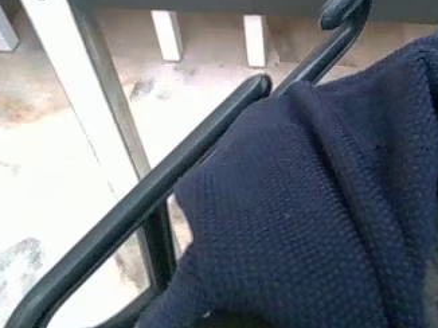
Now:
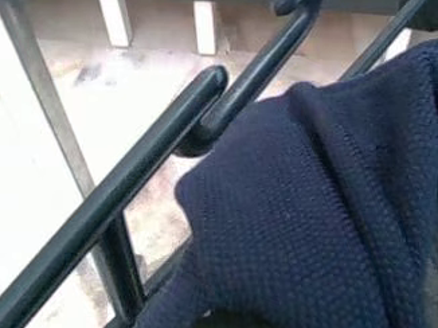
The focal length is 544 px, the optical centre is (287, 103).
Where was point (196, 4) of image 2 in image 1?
[246, 18]
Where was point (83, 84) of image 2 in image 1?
[137, 98]
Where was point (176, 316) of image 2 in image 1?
on the gripper
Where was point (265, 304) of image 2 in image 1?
on the gripper
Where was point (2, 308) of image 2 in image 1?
moved
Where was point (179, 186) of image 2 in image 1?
on the gripper
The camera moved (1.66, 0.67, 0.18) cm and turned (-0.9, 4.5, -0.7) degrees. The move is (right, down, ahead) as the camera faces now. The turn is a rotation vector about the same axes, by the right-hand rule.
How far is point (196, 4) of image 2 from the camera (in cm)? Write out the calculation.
Same point in image 1: (246, 18)
Lens distortion: small
With the camera's turn undone = (246, 18) rotated by (0.9, -4.5, 0.7) degrees = (204, 8)
Parallax in x = 204 - 196 = 8 px, too small to triangulate
Estimated depth ~ 100.5 cm
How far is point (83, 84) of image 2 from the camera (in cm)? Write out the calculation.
Same point in image 1: (137, 98)
Lens distortion: small
With the camera's turn undone = (137, 98) rotated by (0.9, -4.5, 0.7) degrees = (90, 87)
Parallax in x = 90 - 83 = 7 px, too small to triangulate
Estimated depth ~ 108.2 cm
